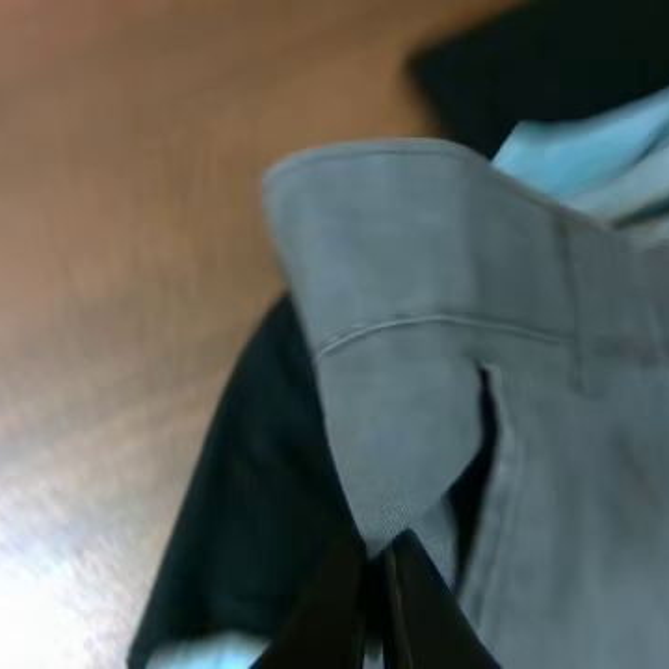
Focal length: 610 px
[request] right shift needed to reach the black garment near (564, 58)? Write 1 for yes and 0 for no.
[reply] 1
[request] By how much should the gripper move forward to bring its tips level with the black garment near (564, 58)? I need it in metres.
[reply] Estimated 0.206 metres.
